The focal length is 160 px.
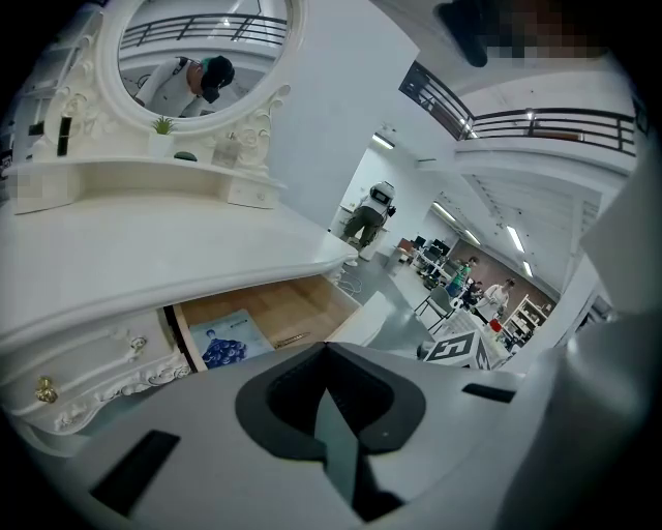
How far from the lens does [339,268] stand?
500 mm

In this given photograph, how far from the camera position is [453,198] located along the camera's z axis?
134.85 inches

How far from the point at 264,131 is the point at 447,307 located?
2.73m

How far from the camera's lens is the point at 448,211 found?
12.635 ft

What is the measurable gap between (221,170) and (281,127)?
0.45 metres

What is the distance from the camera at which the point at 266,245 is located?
0.27 m

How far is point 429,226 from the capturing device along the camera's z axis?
4.17 meters

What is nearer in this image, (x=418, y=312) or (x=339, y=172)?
(x=339, y=172)

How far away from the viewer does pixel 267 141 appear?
0.42 m

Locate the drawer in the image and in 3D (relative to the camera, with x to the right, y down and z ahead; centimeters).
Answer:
(300,311), at (-6.5, 11.2, 36.1)

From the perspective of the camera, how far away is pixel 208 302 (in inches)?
10.22

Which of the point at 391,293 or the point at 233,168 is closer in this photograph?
the point at 233,168

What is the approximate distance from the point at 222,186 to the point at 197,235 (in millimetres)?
241

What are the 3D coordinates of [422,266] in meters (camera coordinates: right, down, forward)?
(3.246, 0.073, 4.868)

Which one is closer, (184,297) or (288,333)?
(184,297)

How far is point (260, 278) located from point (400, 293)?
112.04 inches

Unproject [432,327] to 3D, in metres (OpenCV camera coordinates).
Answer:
(1.691, 1.019, 2.135)

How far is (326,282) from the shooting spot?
0.39m
